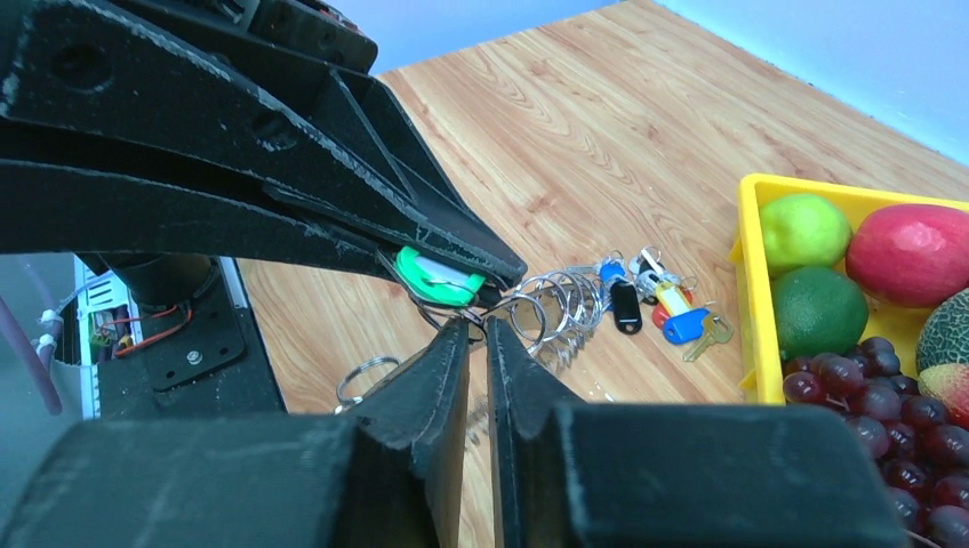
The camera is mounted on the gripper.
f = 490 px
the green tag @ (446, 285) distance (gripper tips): 0.021m
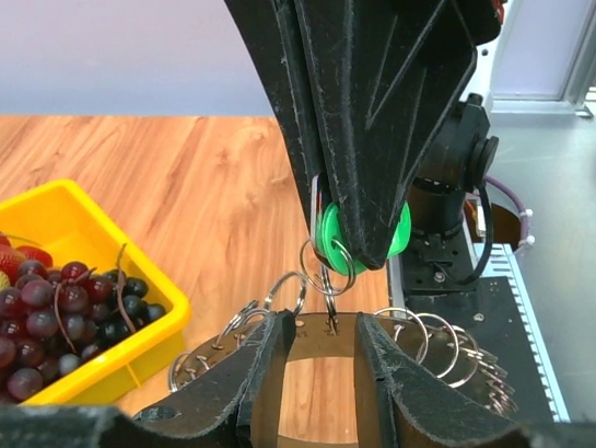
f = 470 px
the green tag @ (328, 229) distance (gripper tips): 0.037m
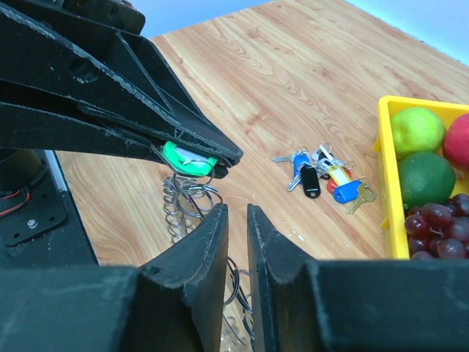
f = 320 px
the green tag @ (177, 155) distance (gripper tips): 0.038m
